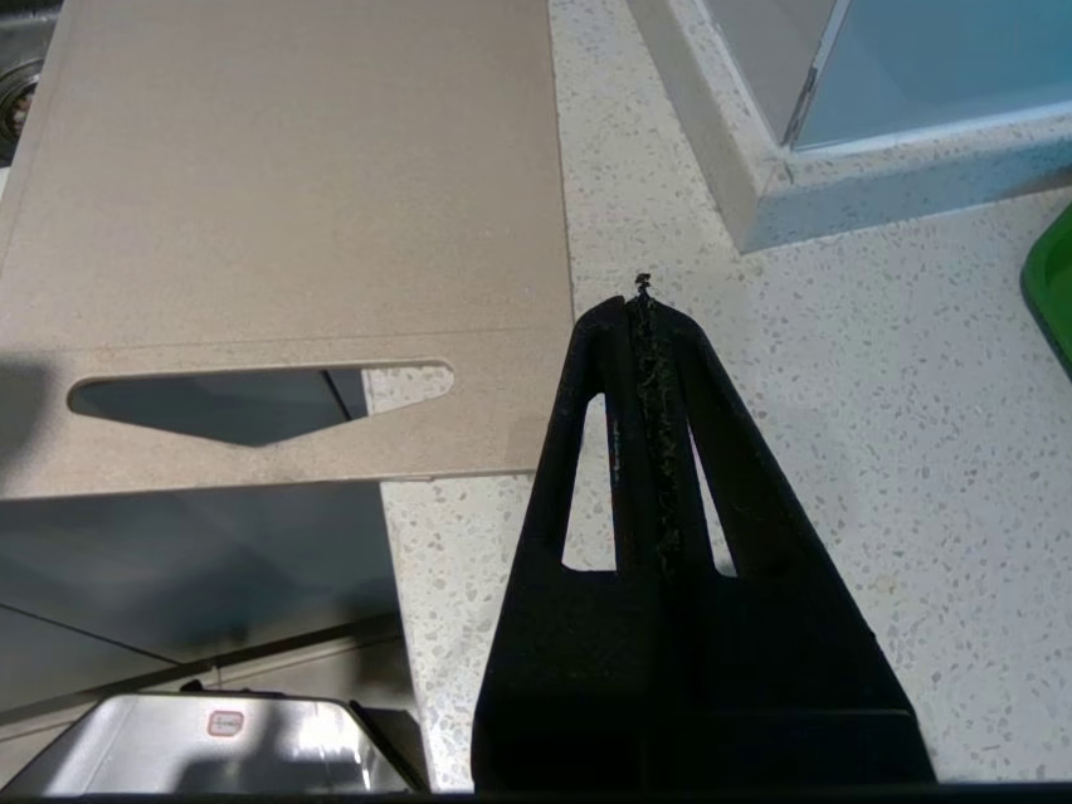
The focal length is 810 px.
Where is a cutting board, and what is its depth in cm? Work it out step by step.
Position in the image: (279, 210)
Edge pixels: (2, 202), (559, 171)
Size in the image = √((559 - 2)² + (202 - 171)²) = 558 px
True size ≈ 25.5 cm
Depth = focal length · true size / size in the image = 810 · 25.5 / 558 = 37.0 cm
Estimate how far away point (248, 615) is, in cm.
92.5
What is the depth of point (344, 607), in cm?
101.6
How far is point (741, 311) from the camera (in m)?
0.348
